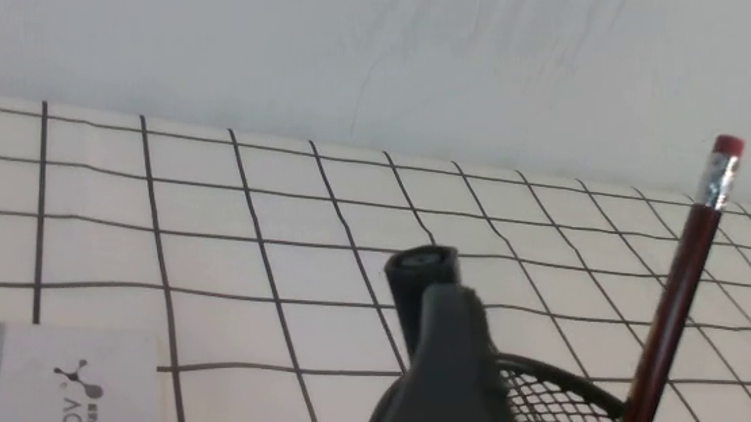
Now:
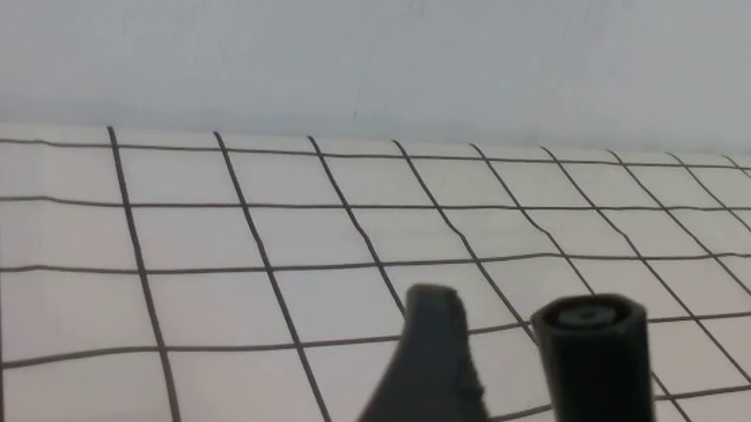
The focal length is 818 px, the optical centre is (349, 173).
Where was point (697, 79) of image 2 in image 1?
[662, 122]
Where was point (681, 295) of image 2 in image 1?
[617, 303]
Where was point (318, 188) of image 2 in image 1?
[311, 183]
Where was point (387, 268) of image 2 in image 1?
[360, 252]
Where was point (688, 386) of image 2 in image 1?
[605, 373]
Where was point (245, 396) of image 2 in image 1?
[229, 331]
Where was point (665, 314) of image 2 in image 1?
[599, 316]
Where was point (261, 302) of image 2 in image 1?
[251, 264]
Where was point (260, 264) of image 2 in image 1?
[253, 236]
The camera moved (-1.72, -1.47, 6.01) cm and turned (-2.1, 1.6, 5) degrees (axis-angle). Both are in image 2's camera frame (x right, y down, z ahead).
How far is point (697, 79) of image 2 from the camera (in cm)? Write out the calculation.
In image 1: (662, 122)
Lens distortion: small
Corrected for the turn = (662, 122) rotated by (2.1, -1.6, -5) degrees = (630, 67)
Parallax in x = 630 - 697 = -67 px
Pixels from centre = 630 - 349 = 281 px
Depth = (focal length * move right - pixels from centre * move ahead) / parallax = (818 * (-1.72) - 281 * 6.01) / (-67) = (-1406.96 - 1688.81) / (-67) = -3095.77 / (-67) = 46.2 cm
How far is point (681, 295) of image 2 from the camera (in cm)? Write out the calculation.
In image 1: (617, 303)
Lens distortion: small
Corrected for the turn = (617, 303) rotated by (2.1, -1.6, -5) degrees = (600, 249)
Parallax in x = 600 - 681 = -81 px
Pixels from centre = 600 - 349 = 251 px
Depth = (focal length * move right - pixels from centre * move ahead) / parallax = (818 * (-1.72) - 251 * 6.01) / (-81) = (-1406.96 - 1508.51) / (-81) = -2915.47 / (-81) = 36.0 cm
